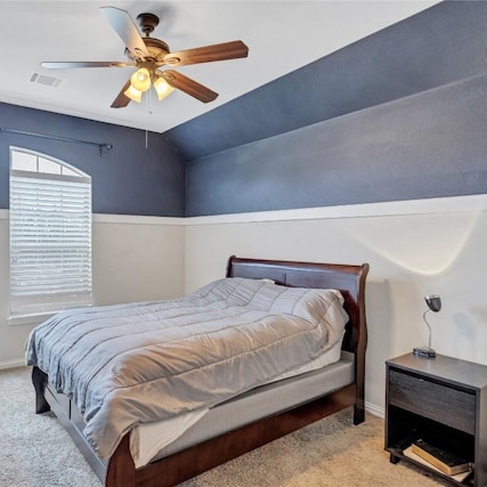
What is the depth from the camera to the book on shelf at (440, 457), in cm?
223.4
